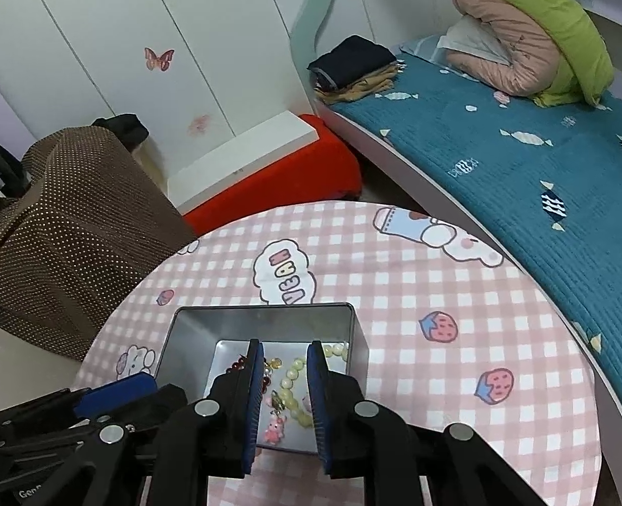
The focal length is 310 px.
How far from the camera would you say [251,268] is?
327 mm

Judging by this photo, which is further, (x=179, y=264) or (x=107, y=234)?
(x=107, y=234)

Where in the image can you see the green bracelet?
(293,372)

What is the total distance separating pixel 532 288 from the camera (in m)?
0.215

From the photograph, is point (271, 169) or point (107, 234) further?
point (271, 169)

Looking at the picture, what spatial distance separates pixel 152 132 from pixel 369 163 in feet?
3.054

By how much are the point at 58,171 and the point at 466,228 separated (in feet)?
3.235

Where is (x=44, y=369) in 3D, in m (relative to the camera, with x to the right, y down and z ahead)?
(-0.823, 0.355, 0.655)

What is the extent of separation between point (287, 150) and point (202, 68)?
0.503 metres

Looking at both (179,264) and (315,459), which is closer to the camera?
(315,459)

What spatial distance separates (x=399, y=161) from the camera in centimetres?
86.8

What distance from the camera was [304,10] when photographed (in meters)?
1.001

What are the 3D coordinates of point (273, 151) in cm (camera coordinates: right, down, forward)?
(-13.0, -36.9, 109.4)

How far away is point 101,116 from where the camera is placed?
973 mm

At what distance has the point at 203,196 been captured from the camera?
1.094 meters

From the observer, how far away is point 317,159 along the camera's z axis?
3.686 feet

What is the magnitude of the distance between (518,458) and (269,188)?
42.89 inches

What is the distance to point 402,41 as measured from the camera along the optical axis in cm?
123.1

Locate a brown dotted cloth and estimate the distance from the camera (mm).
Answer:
(65,225), 502 mm
